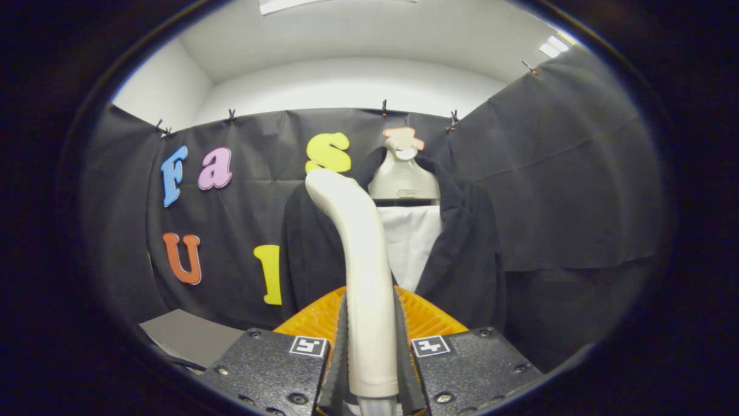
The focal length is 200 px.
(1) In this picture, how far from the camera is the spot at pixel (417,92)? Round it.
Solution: 37 in.
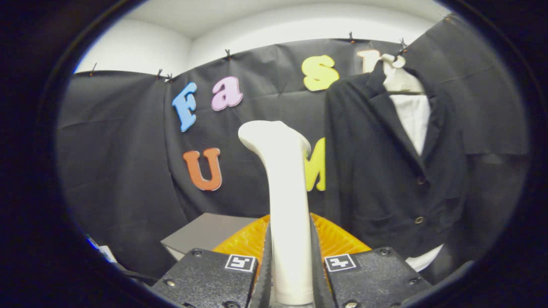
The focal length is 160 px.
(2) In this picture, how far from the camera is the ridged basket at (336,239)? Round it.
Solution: 3 in.
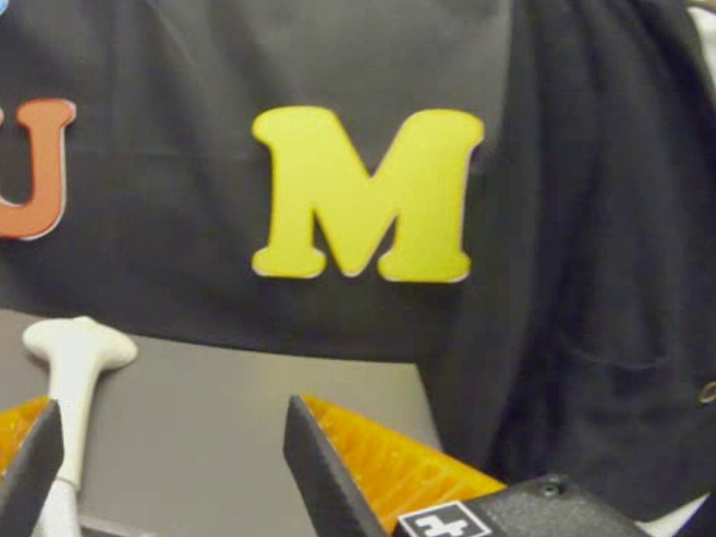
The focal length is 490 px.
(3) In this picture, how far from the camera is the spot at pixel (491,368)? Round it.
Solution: 15 in.
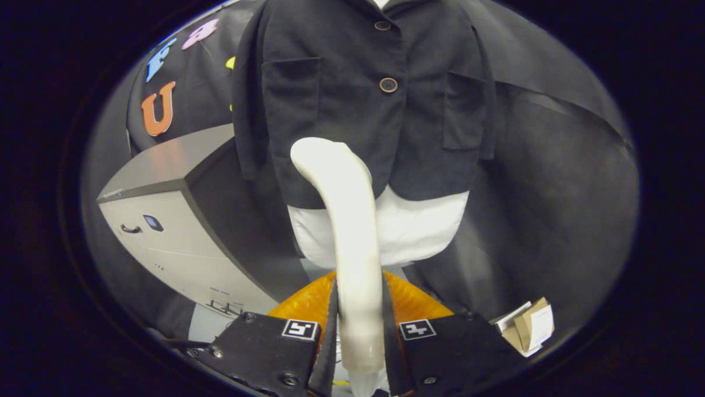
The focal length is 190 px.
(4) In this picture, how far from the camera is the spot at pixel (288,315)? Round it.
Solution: 3 in.
